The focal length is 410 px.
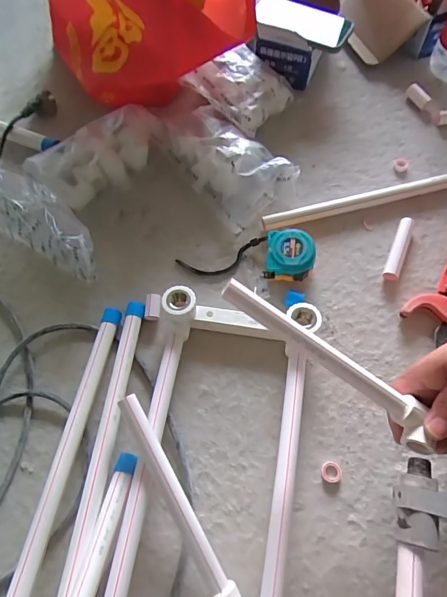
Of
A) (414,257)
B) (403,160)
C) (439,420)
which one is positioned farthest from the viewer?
(403,160)

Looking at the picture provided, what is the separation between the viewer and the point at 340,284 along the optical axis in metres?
0.55

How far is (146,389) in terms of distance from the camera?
0.49m

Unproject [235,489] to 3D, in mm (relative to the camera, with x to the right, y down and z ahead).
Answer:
(13, 209, 445)

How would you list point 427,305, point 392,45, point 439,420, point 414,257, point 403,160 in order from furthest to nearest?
1. point 392,45
2. point 403,160
3. point 414,257
4. point 427,305
5. point 439,420

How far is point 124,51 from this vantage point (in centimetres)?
64.1

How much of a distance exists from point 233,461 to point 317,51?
2.036 ft

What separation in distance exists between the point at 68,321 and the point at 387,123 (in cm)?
58.7

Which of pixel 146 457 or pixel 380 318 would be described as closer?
pixel 146 457

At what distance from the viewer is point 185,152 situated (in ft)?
2.01

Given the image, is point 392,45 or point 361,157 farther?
point 392,45

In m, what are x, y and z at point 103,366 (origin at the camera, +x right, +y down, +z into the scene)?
(-0.148, 0.084, 0.503)

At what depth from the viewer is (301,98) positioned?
2.226ft

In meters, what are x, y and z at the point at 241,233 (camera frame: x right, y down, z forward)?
(0.025, -0.093, 0.580)

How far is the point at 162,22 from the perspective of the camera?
55.3cm

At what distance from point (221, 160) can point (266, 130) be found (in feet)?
0.34

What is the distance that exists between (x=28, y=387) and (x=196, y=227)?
0.30 m

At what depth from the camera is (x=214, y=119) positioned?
629 mm

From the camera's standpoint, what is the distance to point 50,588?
0.41 metres

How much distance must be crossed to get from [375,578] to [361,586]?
0.02 meters

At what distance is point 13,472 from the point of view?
18.17 inches

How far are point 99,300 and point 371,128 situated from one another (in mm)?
513
